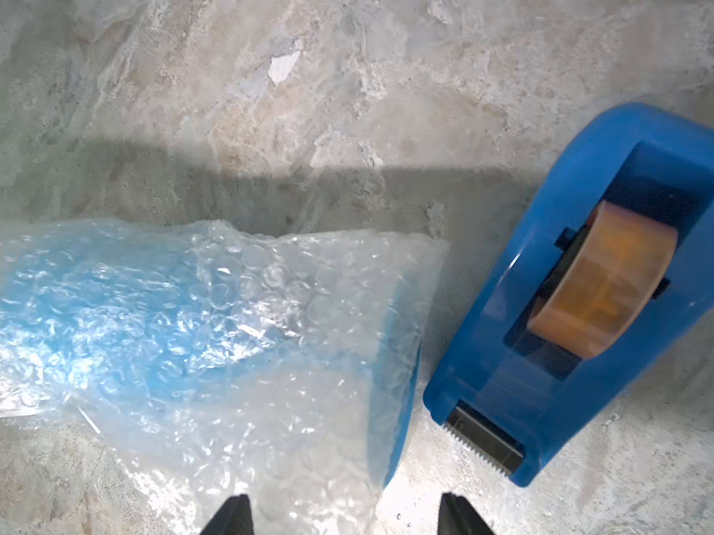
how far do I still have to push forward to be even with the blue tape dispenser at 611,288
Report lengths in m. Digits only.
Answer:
0.029
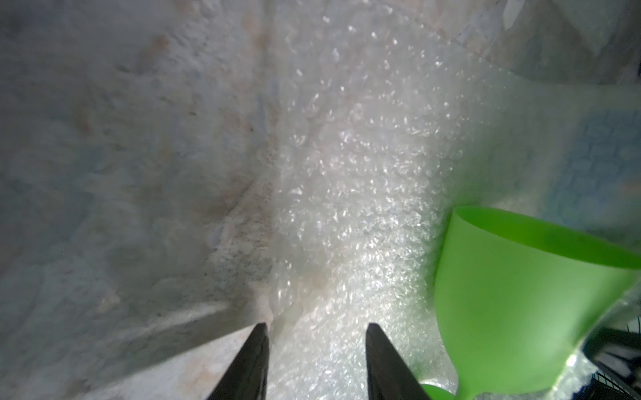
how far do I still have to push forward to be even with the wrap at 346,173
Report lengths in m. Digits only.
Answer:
0.035
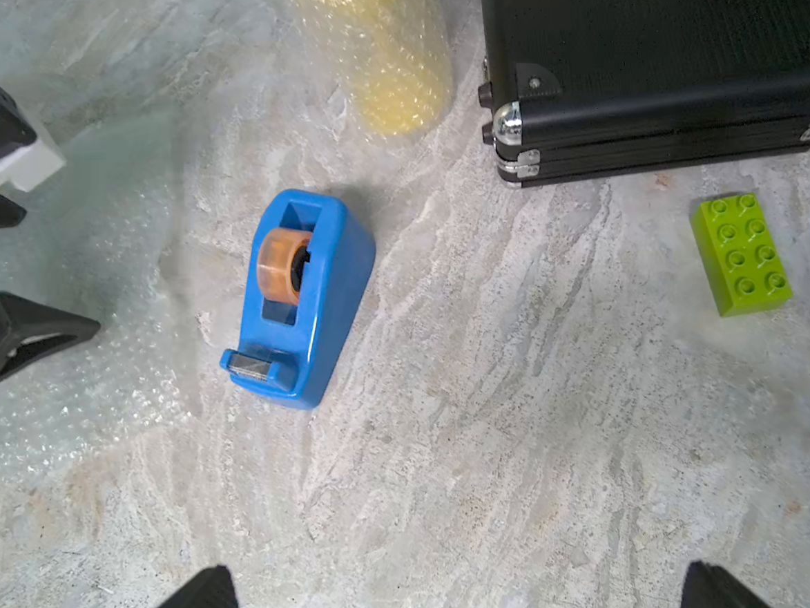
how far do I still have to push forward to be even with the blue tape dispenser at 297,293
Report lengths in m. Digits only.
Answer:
0.191
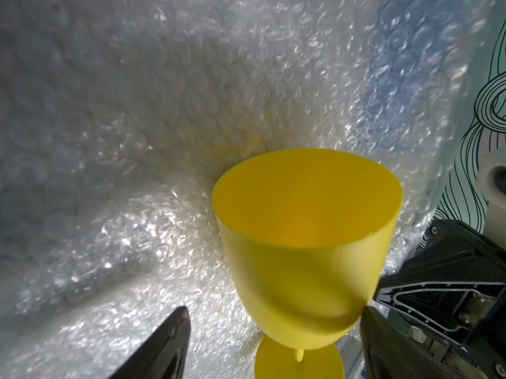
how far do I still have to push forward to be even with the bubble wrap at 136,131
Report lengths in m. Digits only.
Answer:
0.024
